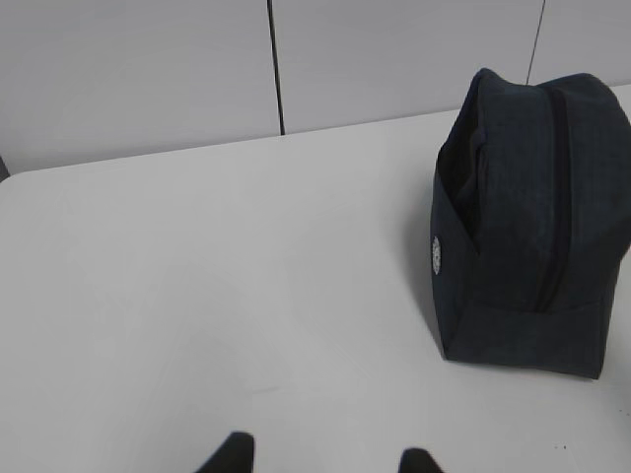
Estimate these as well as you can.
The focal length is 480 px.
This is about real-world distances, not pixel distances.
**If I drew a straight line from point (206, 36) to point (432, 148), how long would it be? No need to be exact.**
13 in

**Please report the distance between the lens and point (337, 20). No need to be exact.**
24 in

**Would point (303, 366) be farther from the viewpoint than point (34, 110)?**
No

